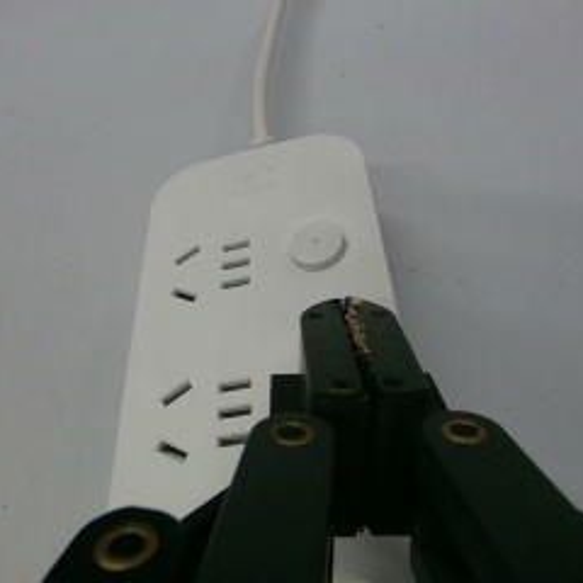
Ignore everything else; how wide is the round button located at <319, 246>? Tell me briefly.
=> The real-world width of the round button located at <319, 246> is close to 0.5 inches.
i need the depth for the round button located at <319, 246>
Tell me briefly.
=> Looking through the camera, the round button located at <319, 246> is about 5.3 inches away.
